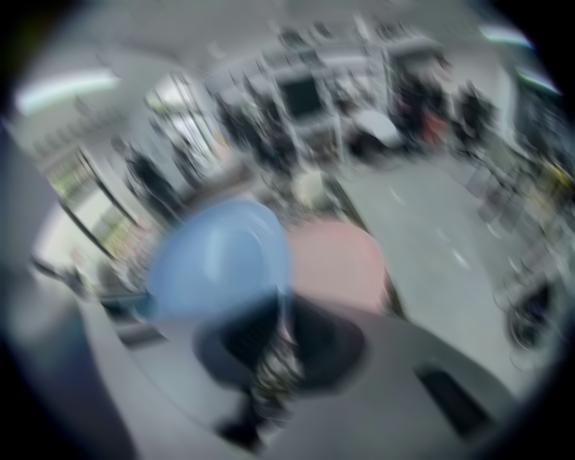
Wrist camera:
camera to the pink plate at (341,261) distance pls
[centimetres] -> 25.3 centimetres
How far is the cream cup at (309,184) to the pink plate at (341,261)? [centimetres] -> 21.3 centimetres
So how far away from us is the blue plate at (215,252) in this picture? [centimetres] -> 15.3 centimetres
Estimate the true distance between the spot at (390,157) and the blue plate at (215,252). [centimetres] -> 210.5 centimetres
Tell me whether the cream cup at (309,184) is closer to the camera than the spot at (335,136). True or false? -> true
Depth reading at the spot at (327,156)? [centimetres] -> 216.6 centimetres
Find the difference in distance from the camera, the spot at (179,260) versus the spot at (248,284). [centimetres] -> 2.1 centimetres
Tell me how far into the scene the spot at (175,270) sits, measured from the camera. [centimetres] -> 14.9 centimetres
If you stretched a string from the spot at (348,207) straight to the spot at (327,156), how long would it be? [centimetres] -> 223.2 centimetres
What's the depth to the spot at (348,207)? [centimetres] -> 35.8 centimetres
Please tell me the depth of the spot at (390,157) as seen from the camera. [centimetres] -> 139.6 centimetres
